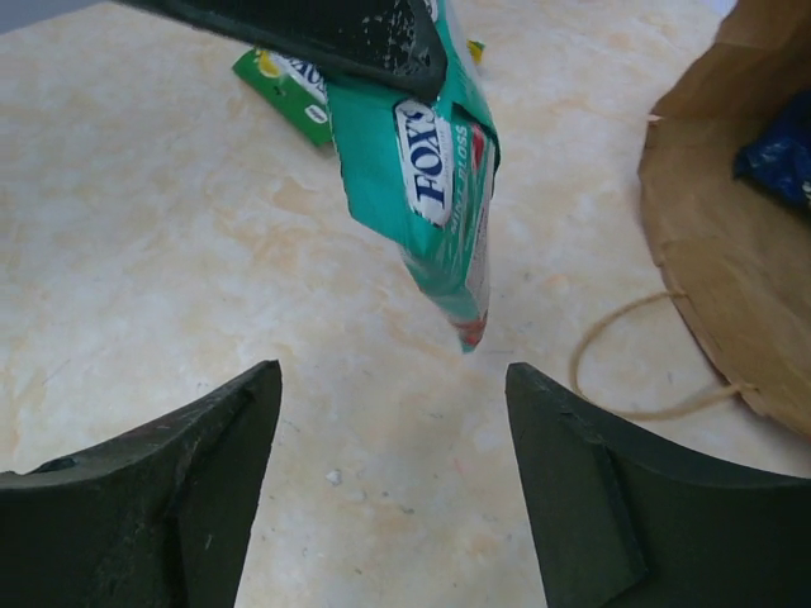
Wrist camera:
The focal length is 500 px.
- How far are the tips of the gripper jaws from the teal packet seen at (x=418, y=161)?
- 63 mm.
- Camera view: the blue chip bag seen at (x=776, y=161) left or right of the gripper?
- Right.
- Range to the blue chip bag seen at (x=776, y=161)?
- 344 mm.
